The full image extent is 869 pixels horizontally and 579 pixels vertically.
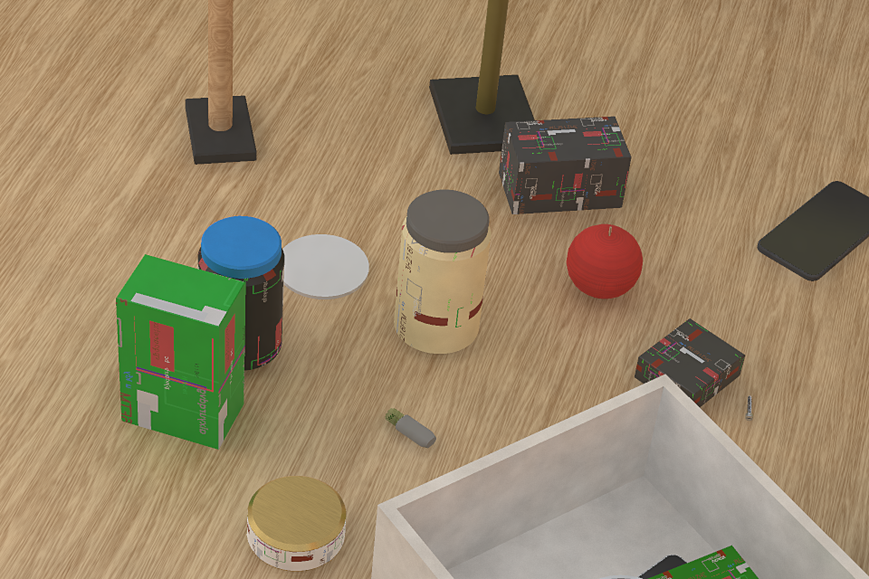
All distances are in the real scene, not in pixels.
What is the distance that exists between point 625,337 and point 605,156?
20.8 cm

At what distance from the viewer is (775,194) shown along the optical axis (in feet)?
6.83

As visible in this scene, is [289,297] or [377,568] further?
[289,297]

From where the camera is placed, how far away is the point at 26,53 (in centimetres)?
216.3

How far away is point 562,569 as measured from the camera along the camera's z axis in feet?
5.51

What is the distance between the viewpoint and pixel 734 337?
191.4cm

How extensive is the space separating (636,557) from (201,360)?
0.42 metres

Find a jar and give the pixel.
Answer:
(442, 271)

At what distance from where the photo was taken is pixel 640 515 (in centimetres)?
173.1

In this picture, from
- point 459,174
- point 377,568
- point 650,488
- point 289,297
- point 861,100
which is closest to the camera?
point 377,568

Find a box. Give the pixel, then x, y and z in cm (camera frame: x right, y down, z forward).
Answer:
(692, 362), at (24.5, 6.9, 184.1)

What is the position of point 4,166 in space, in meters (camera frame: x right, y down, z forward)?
(-0.449, -0.129, 2.020)

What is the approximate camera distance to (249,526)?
5.429 ft

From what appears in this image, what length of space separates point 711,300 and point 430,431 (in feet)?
1.16

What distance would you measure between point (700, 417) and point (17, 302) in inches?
26.45

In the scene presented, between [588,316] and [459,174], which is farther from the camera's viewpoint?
[459,174]

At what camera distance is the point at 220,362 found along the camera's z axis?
1.68 metres

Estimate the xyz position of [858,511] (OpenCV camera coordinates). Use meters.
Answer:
(0.385, 0.202, 1.759)

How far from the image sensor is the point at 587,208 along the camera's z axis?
2.04m
